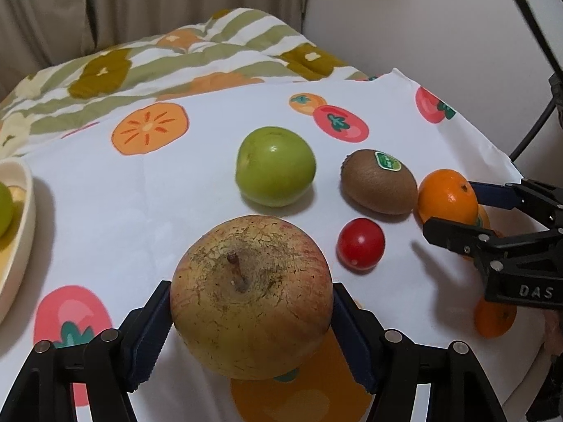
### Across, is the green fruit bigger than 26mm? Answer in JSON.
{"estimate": true}

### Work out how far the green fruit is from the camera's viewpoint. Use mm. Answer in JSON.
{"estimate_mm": 147}

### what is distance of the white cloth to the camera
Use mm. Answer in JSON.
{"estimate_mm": 179}

